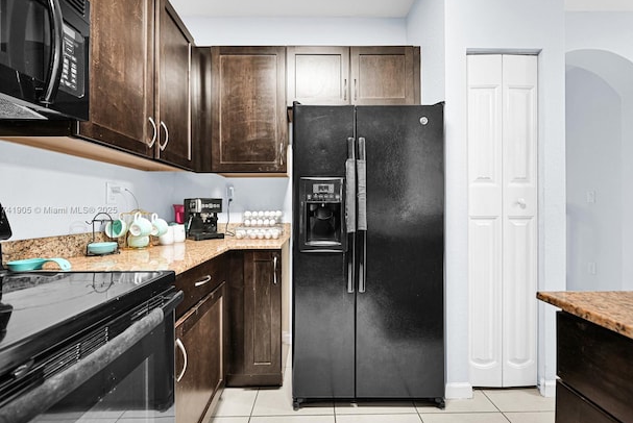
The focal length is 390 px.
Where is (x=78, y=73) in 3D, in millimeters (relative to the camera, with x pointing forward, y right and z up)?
(1194, -735, 427)

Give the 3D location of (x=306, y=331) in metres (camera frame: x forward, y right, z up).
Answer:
(2.25, -0.06, -0.70)

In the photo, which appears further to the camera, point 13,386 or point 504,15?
point 504,15

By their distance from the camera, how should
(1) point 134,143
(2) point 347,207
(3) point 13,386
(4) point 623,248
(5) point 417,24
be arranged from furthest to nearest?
(4) point 623,248 > (5) point 417,24 > (2) point 347,207 > (1) point 134,143 > (3) point 13,386

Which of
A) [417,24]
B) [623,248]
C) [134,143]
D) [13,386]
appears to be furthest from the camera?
[623,248]

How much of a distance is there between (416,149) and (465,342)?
122 cm

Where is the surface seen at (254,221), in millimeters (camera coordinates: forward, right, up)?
(3044, -485, -78)

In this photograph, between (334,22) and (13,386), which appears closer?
(13,386)

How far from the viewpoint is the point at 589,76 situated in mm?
3979

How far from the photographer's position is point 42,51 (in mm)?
1029

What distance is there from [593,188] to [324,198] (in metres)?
3.28

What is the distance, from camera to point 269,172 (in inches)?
112

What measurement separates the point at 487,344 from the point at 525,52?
1.87 m

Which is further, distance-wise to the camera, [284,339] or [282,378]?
[284,339]

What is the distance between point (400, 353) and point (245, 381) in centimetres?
99

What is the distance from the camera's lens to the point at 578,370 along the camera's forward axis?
101 centimetres

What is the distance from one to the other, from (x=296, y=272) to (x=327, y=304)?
0.26 meters

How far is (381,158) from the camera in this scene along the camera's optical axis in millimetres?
2243

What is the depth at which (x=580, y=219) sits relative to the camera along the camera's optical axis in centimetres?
413

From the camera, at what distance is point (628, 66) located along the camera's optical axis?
10.5 ft

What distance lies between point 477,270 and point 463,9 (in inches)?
64.5

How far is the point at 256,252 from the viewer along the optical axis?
243 centimetres

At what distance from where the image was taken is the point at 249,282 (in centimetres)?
242
